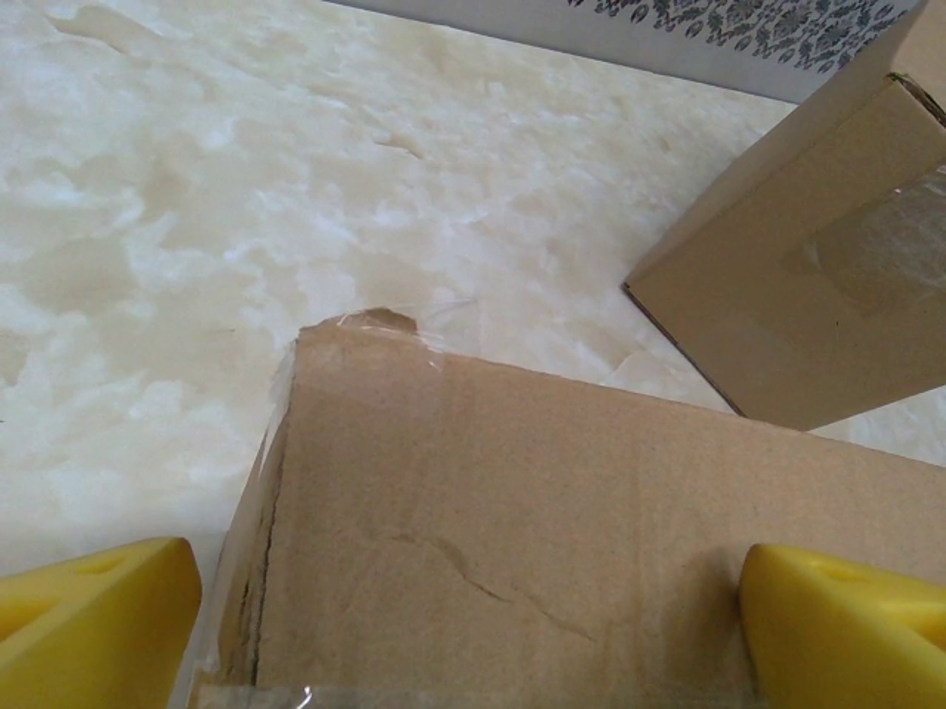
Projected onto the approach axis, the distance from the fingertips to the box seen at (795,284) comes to 20.3 cm.
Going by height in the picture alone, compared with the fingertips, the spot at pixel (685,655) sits lower.
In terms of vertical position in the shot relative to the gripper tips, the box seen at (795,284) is further up.
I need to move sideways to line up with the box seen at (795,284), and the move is 16.1 cm right.
